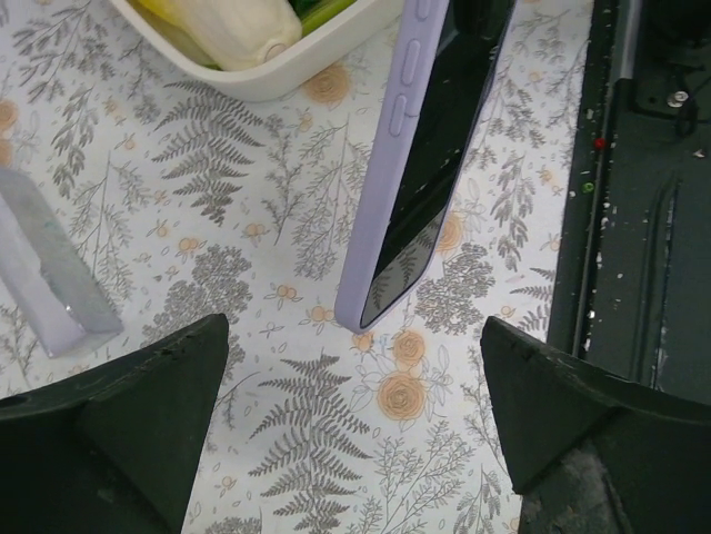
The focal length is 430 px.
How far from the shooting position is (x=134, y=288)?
14.78 inches

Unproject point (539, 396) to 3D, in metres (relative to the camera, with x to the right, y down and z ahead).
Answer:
(0.043, 0.029, 0.101)

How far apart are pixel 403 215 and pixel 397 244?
12mm

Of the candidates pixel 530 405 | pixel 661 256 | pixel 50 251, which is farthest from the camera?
pixel 661 256

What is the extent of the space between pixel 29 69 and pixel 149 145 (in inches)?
5.48

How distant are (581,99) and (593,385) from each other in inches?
15.65

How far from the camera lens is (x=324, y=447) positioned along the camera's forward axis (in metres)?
0.359

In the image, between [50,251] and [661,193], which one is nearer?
[50,251]

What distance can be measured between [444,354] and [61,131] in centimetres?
40.0

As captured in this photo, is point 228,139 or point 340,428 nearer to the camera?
point 340,428

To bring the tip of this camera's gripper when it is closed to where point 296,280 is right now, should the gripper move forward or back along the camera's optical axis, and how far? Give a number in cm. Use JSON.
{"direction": "forward", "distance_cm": 22.8}

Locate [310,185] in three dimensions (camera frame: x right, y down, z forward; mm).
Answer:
(-42, -77, 388)

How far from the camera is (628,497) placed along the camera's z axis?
6.9cm

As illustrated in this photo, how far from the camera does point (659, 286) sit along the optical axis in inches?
14.77

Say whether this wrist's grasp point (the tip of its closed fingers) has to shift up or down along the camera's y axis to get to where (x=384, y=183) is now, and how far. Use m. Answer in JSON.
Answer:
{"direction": "up", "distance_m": 0.046}

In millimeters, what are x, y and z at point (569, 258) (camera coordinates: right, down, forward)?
(188, -11, 382)

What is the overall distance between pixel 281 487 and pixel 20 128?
39.8cm

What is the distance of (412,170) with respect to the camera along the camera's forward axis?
0.456 ft

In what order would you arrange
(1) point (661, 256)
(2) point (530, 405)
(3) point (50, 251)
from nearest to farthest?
(2) point (530, 405), (3) point (50, 251), (1) point (661, 256)

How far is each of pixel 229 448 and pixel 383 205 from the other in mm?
301

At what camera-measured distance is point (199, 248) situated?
38.0 centimetres

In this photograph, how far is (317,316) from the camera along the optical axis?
37.3 centimetres

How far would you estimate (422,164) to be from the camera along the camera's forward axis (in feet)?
0.471

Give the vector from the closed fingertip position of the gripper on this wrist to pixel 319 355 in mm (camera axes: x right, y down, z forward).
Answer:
(-30, 52, 219)

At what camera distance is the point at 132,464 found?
0.286 ft

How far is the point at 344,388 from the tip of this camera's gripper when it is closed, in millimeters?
230

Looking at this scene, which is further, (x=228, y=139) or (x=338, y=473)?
(x=228, y=139)
